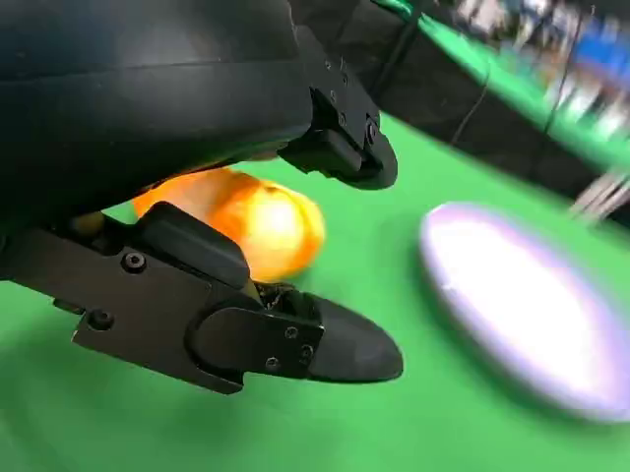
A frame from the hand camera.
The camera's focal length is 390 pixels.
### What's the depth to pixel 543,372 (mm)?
about 265 millimeters

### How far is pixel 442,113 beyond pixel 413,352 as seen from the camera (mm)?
about 733 millimeters

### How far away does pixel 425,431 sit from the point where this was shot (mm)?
about 194 millimeters

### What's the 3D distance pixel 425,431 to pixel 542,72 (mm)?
about 1223 millimeters

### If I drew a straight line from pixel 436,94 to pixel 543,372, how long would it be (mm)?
about 821 millimeters

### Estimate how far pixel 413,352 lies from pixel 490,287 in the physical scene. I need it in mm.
about 125 millimeters

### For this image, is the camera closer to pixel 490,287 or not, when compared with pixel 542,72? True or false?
true

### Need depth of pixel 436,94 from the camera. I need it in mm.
about 943 millimeters

